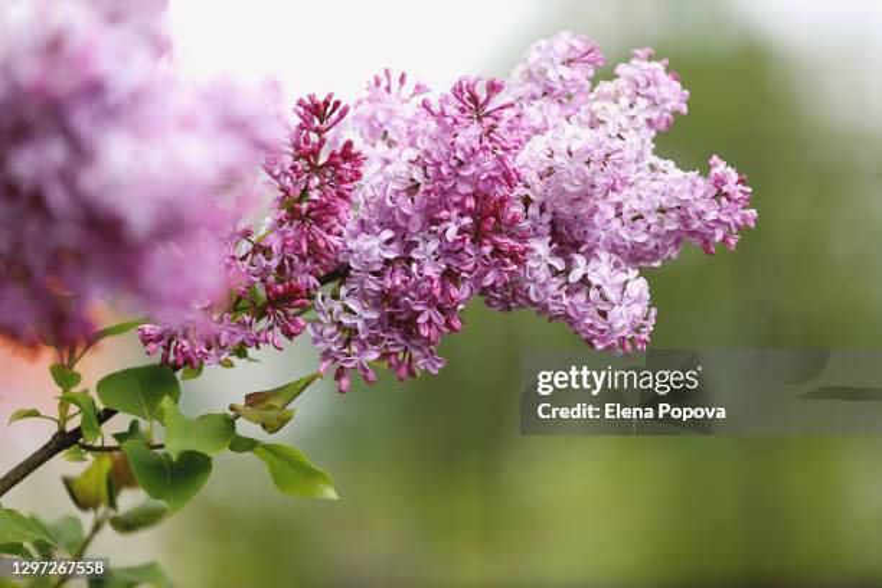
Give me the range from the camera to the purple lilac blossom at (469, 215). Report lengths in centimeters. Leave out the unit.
51
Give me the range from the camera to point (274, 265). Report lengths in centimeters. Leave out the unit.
52
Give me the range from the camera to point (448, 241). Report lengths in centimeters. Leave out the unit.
51
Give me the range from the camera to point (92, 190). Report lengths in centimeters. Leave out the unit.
34
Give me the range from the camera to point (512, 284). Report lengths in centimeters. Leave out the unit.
54
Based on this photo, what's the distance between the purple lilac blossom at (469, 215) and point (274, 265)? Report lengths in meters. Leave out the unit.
0.06
